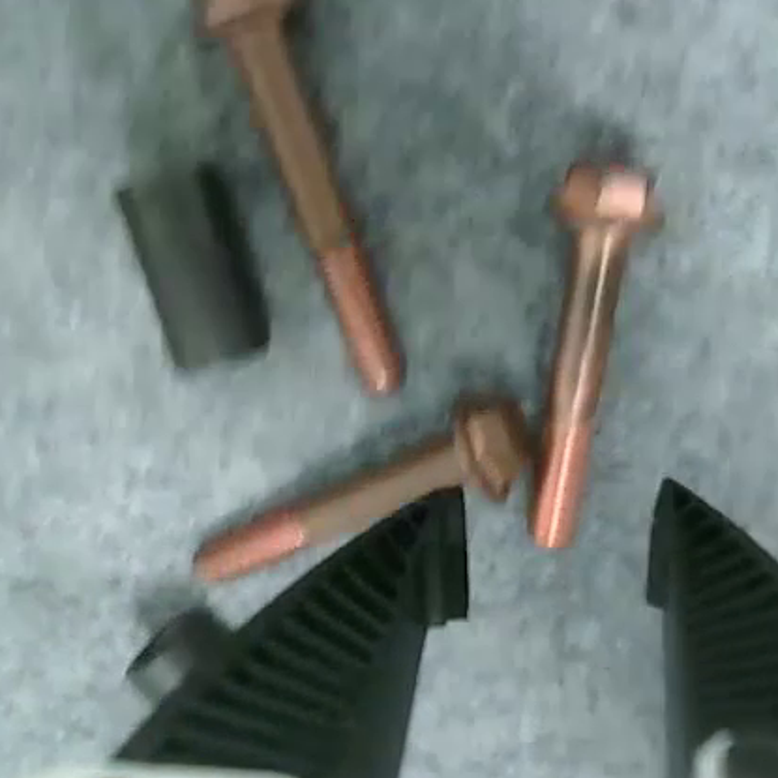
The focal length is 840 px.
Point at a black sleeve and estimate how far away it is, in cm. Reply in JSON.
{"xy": [194, 263], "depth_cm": 14.4}
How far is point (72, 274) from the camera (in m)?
0.162
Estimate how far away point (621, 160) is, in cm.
15.1
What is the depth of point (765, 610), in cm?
10.1
